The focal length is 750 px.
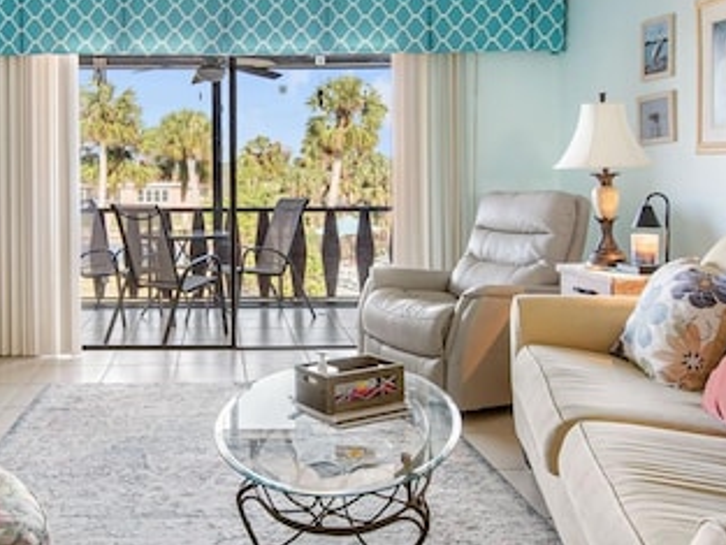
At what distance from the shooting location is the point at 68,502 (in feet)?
8.01

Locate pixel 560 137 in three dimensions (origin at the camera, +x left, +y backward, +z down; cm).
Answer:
(-115, -474, -82)

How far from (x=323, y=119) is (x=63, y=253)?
8.47 feet

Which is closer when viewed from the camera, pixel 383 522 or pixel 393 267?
pixel 383 522

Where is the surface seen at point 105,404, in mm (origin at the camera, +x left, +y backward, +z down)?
(1230, -3465, 636)

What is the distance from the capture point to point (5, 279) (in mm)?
4170

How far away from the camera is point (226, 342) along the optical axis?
4.82 meters

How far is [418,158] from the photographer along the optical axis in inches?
180

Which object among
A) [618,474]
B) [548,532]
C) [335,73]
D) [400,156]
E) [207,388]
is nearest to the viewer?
[618,474]

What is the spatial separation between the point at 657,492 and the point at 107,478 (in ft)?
5.91

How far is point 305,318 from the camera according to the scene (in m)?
5.69

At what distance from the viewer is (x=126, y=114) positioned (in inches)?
224

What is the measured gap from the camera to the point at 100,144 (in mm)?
5704

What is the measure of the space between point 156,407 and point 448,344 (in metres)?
1.38

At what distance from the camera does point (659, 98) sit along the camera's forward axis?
3841 mm

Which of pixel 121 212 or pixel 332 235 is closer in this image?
pixel 121 212

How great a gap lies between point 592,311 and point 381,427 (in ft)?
3.65

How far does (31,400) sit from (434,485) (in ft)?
6.50

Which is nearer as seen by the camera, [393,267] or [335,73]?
[393,267]

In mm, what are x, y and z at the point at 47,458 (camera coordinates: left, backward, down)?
(1227, -2800, 728)

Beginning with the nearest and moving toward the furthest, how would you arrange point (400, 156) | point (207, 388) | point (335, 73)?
point (207, 388), point (400, 156), point (335, 73)

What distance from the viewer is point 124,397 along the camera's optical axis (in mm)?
3584

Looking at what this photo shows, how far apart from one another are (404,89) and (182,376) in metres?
2.12
